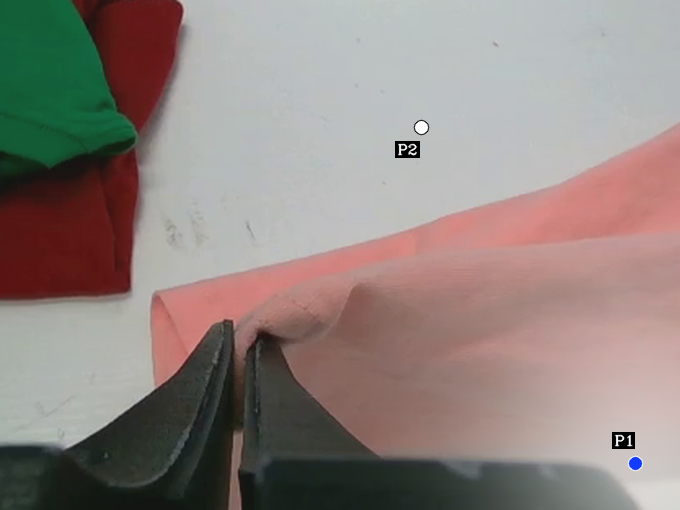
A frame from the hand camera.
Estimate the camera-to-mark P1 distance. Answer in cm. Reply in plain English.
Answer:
Mark P1 sits 28.3 centimetres from the camera.
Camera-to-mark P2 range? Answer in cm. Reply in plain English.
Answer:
The distance between the lens and mark P2 is 38.3 centimetres.
